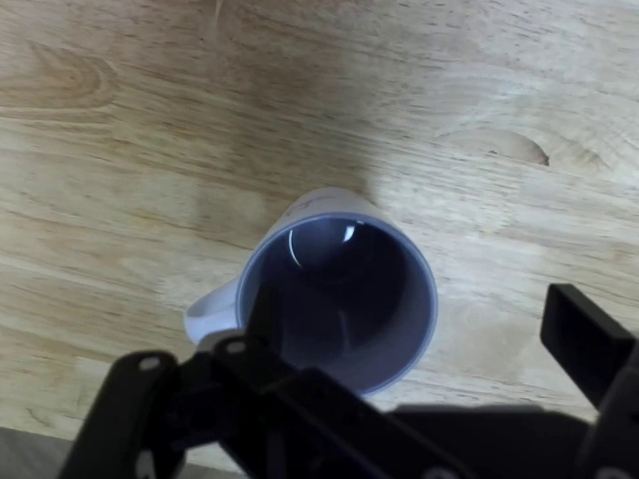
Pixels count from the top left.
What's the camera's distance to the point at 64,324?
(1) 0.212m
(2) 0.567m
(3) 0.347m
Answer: (3) 0.347m
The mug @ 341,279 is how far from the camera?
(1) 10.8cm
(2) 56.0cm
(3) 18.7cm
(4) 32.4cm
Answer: (4) 32.4cm
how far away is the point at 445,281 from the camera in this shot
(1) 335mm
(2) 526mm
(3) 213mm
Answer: (1) 335mm
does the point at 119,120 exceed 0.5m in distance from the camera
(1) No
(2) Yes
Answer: (1) No
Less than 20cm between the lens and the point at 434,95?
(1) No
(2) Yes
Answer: (1) No
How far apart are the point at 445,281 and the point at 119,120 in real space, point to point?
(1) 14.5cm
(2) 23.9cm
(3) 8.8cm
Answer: (2) 23.9cm
